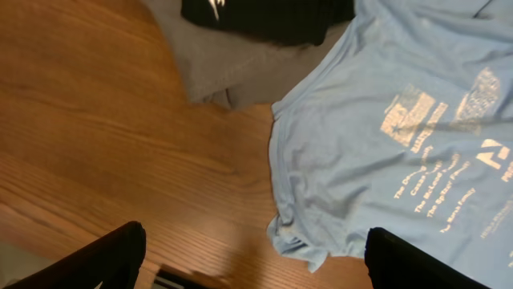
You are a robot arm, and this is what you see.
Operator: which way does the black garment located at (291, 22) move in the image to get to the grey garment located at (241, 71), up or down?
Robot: Down.
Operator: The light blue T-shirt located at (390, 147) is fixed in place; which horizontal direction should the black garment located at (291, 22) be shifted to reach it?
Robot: Right.
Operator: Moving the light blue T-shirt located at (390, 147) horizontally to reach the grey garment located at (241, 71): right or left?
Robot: Left.
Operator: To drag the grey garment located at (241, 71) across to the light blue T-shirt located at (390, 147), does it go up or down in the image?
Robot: Down.
